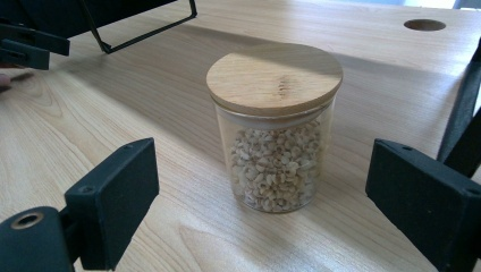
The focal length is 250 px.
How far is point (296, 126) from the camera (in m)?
0.109
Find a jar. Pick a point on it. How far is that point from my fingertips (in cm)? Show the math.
Where the fingertips would meet: at (259, 154), depth: about 11.2 cm
Jar: at (275, 129), depth: about 10.9 cm
Forward = object depth - fingertip depth = 10.9 - 11.2 = -0.3 cm
Right of the fingertips: about 0.7 cm
Down from the fingertips: about -1.1 cm
Total distance = sqrt(forward^2 + right^2 + down^2) = sqrt((-0.3)^2 + 0.7^2 + (-1.1)^2) = 1.3 cm
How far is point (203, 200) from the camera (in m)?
0.170
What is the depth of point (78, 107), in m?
0.283
